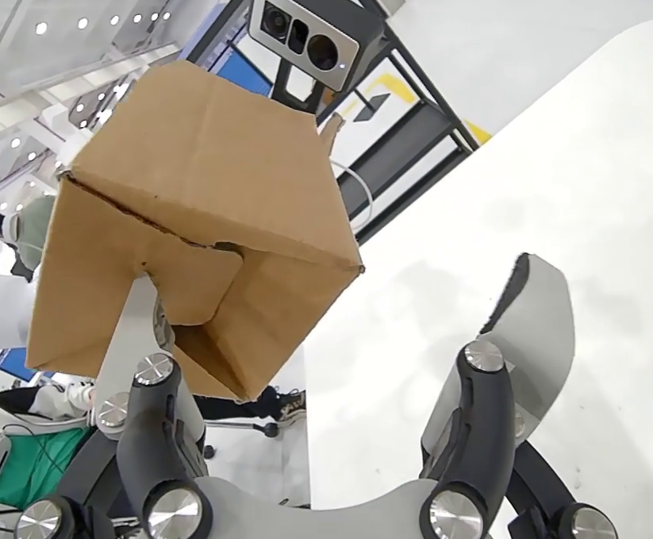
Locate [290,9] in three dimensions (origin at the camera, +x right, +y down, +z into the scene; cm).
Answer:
(-2.0, -13.0, 18.7)

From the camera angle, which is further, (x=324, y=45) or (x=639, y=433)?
(x=639, y=433)

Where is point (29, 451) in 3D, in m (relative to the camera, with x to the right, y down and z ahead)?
(-0.947, 0.579, 1.213)

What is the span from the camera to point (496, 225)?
412 millimetres

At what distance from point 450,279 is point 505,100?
175.8cm

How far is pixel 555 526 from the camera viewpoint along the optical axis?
0.233 ft

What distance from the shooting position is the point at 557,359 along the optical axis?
0.080 meters

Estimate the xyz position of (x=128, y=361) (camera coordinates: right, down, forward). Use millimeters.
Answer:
(-51, 24, 98)

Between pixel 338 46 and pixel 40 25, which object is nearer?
pixel 338 46

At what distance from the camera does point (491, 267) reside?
0.388 metres

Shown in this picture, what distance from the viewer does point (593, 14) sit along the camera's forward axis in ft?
5.364

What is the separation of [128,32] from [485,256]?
21.590ft

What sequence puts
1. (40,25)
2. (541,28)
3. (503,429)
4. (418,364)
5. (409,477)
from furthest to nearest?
(40,25) > (541,28) > (418,364) > (409,477) > (503,429)

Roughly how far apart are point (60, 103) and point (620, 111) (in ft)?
20.390

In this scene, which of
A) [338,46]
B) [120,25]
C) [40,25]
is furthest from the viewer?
[120,25]

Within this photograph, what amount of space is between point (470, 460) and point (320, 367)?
0.473 meters

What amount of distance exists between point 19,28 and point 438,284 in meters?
6.049

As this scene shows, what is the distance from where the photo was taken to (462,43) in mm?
2482

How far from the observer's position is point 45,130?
4.767 meters

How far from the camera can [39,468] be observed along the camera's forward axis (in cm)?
118.0

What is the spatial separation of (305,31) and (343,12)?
0.022m

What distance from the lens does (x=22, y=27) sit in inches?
168.98

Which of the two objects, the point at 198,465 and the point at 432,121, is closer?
the point at 198,465
